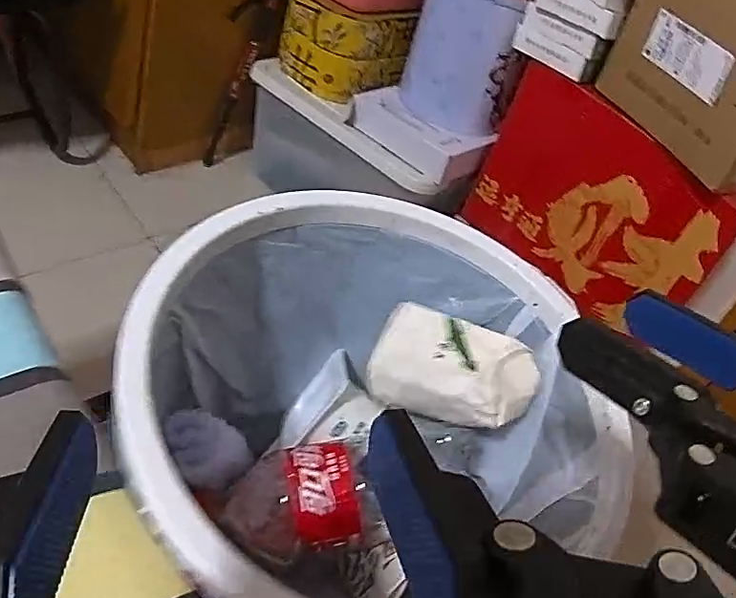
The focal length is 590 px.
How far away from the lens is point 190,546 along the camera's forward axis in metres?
0.166

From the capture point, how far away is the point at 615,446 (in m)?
0.255

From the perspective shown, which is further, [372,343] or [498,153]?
[498,153]

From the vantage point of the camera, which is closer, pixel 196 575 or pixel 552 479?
pixel 196 575

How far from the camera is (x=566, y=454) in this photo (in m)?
0.285

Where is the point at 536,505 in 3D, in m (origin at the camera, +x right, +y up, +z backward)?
(0.091, -0.106, -0.284)

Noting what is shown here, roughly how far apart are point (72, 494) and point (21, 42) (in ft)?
4.547

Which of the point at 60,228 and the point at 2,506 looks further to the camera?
the point at 60,228

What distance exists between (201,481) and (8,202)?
0.873 metres

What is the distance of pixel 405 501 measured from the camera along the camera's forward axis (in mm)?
97

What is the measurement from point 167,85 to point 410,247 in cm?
77.6

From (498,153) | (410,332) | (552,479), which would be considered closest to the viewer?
(552,479)

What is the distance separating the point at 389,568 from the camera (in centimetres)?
27.5

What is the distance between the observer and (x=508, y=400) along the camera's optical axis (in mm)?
303

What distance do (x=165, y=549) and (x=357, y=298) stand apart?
0.199 meters

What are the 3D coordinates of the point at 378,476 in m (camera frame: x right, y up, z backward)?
(0.003, -0.034, -0.111)

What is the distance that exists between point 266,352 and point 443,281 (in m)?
0.110

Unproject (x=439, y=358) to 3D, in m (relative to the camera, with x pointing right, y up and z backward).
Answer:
(0.039, -0.032, -0.319)

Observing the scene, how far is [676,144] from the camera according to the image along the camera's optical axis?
2.200 feet

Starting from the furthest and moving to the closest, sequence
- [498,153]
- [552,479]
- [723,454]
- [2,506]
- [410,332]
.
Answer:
[498,153] → [410,332] → [552,479] → [723,454] → [2,506]

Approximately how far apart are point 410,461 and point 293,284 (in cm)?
23.0

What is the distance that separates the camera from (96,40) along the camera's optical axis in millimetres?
914

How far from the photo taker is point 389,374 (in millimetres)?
322
